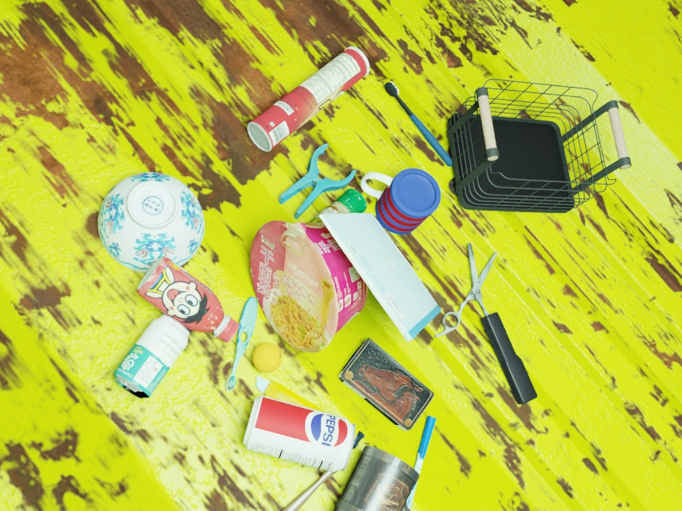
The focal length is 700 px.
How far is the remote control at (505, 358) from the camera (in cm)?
102.3
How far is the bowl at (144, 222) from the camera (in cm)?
93.3
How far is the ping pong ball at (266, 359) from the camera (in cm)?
93.2
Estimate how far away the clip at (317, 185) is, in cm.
103.4
